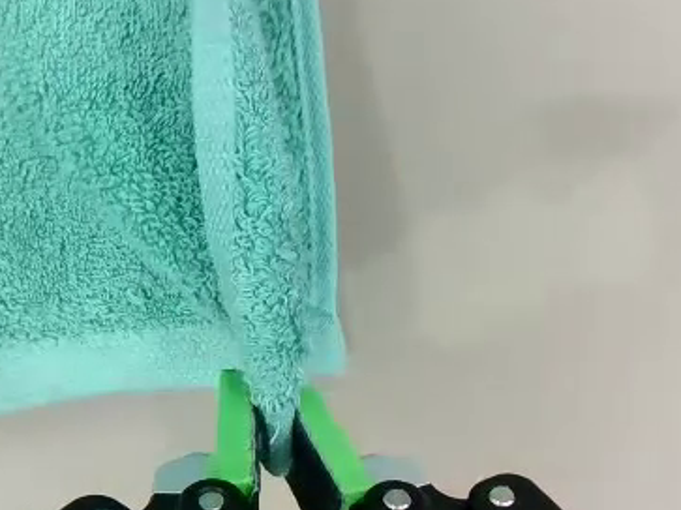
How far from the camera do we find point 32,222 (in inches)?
6.32

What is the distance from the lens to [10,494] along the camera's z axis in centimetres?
20.6

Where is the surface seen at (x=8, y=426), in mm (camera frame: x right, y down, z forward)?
(-107, 57, 198)

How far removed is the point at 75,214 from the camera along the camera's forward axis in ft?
0.529

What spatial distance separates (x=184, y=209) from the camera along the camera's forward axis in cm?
16.3

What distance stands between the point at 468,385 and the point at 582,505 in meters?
0.069

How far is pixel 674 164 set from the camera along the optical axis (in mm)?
179

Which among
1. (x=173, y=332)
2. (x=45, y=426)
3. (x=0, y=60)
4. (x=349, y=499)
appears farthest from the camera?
(x=45, y=426)

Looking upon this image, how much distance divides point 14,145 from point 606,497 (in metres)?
0.215

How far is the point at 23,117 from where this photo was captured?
0.503ft

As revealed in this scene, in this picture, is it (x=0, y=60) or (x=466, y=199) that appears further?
(x=466, y=199)

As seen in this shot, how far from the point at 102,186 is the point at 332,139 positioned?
0.060 m

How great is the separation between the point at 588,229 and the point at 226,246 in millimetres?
104

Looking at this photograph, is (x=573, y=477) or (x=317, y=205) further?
(x=573, y=477)

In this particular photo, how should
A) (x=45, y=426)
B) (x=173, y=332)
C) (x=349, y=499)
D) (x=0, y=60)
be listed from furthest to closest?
1. (x=45, y=426)
2. (x=173, y=332)
3. (x=0, y=60)
4. (x=349, y=499)

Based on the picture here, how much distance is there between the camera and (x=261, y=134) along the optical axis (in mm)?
138

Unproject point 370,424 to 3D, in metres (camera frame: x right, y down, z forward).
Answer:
(0.009, 0.051, 0.200)

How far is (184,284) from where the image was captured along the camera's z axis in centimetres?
16.8

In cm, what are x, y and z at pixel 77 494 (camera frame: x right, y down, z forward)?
(-8.6, 8.1, 20.6)

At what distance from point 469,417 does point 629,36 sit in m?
0.119

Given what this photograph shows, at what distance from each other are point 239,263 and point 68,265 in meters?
0.056

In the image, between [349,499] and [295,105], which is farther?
[295,105]

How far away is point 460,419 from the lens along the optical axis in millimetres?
201
